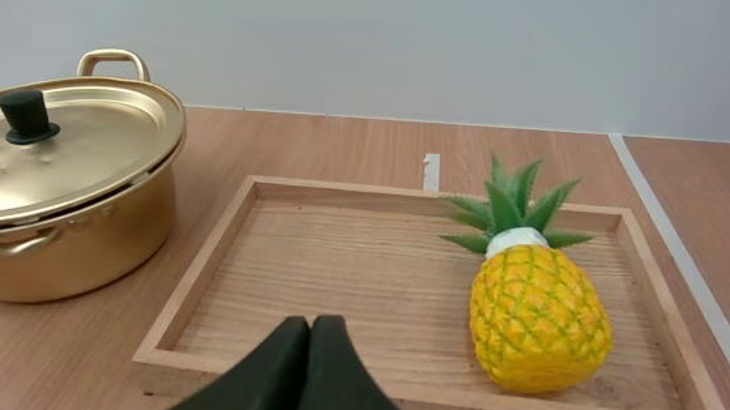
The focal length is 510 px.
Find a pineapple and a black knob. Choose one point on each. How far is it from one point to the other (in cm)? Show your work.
Pineapple: pixel (539, 323), depth ~ 20.4 cm
Black knob: pixel (22, 107), depth ~ 27.9 cm
Gap in the image plane ~ 28.1 cm
Depth gap = 27.9 - 20.4 = 7.5 cm
Distance = sqrt(gap in the image plane**2 + depth gap**2) = sqrt(28.1**2 + 7.5**2) = 29.1 cm
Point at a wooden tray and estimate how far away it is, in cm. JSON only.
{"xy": [307, 248], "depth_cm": 31.9}
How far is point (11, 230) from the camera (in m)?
0.238
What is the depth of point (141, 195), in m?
0.284
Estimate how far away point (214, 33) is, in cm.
45.6
